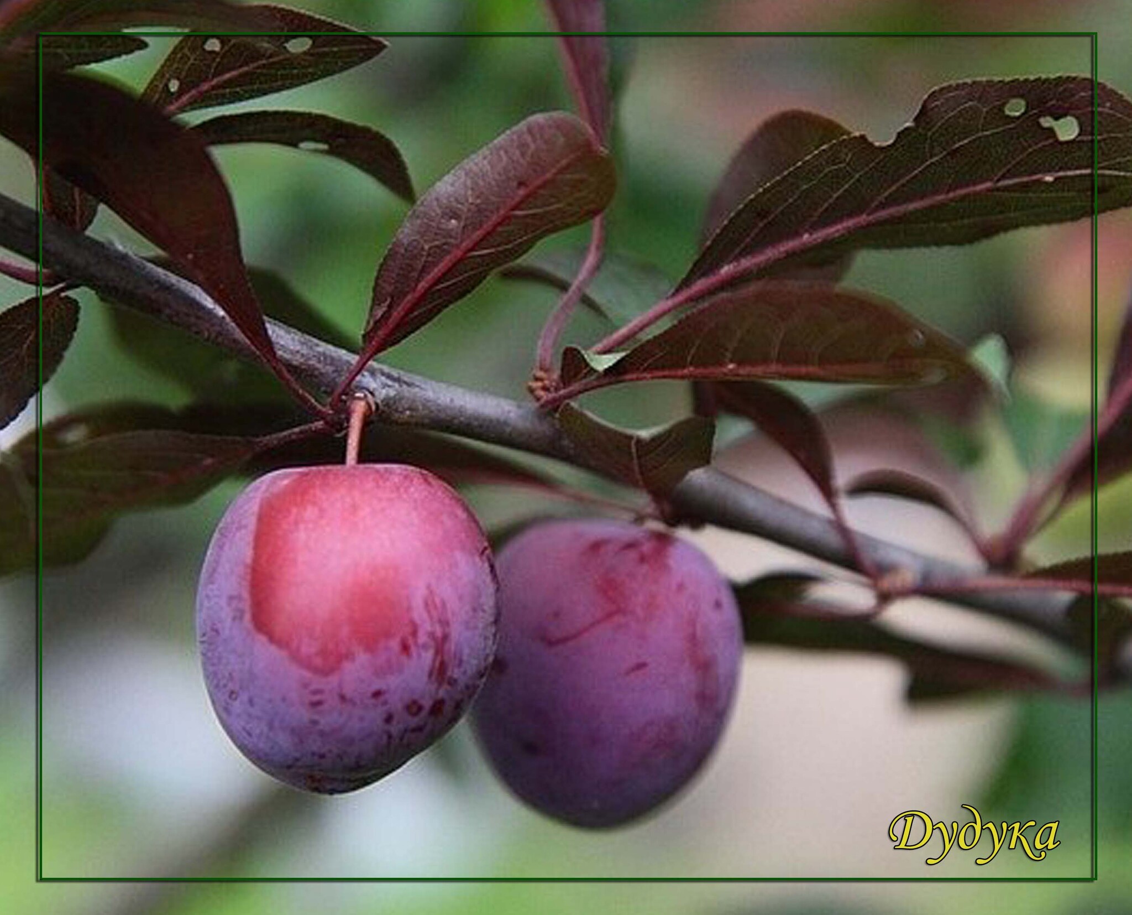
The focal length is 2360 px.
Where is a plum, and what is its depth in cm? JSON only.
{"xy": [344, 620], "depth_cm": 29.5}
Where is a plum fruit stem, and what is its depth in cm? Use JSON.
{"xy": [357, 424], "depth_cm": 30.5}
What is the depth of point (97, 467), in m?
0.33
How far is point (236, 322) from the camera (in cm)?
30.1
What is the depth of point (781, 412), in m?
0.38
